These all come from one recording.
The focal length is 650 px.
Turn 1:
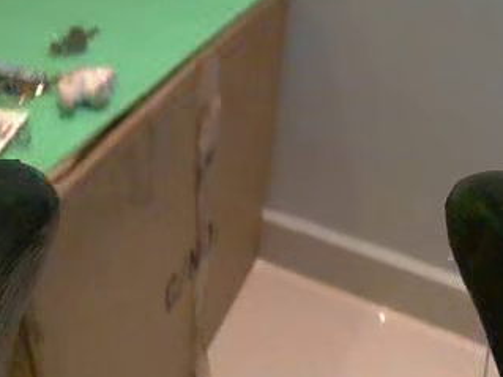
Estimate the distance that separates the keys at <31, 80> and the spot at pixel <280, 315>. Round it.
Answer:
Around 60 cm.
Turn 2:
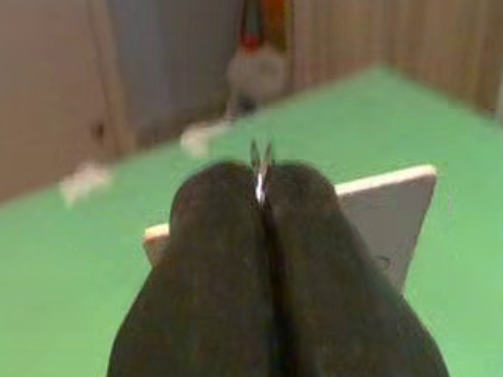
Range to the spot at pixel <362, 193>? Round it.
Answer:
Around 11 cm.
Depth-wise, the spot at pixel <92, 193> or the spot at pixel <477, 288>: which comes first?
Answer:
The spot at pixel <477, 288>.
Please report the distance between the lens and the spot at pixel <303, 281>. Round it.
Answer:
Around 7 cm.
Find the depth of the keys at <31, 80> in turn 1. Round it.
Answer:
Around 47 cm.
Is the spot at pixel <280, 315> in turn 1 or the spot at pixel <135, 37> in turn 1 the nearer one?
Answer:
The spot at pixel <135, 37> in turn 1.
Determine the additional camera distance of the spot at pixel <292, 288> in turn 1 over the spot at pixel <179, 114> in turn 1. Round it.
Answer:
Around 47 cm.
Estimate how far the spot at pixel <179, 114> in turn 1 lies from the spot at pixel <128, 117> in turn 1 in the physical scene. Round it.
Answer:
Around 7 cm.
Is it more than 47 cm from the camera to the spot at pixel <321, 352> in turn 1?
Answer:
Yep.
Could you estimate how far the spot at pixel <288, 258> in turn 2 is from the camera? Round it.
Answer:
Around 7 cm.
